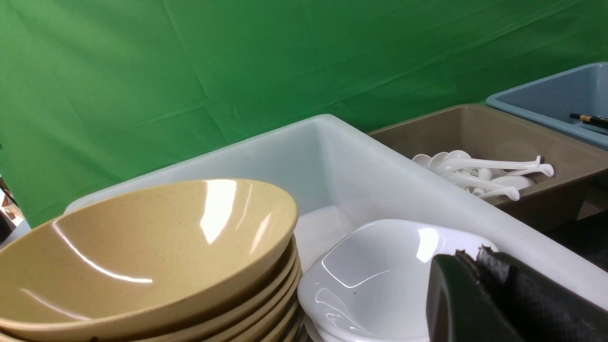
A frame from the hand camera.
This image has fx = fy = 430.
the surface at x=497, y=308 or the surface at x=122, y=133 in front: surface at x=497, y=308
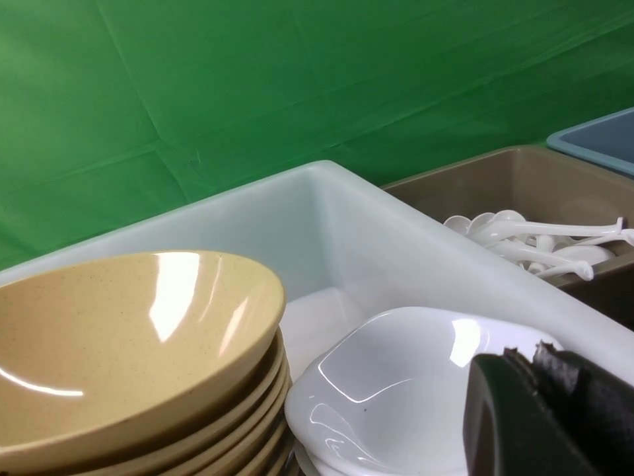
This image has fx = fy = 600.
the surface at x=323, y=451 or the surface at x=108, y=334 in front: surface at x=323, y=451
